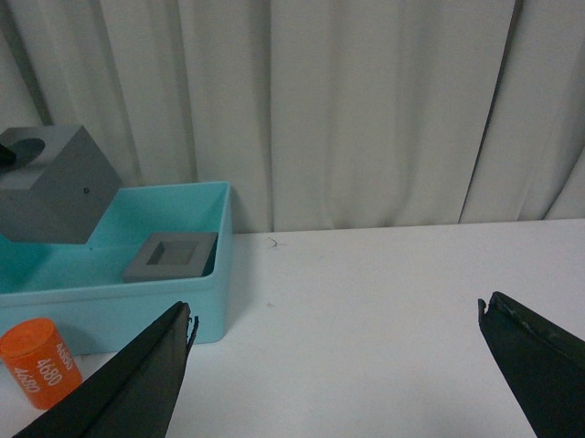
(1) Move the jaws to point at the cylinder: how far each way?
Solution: 23.6 cm to the left, 19.1 cm down.
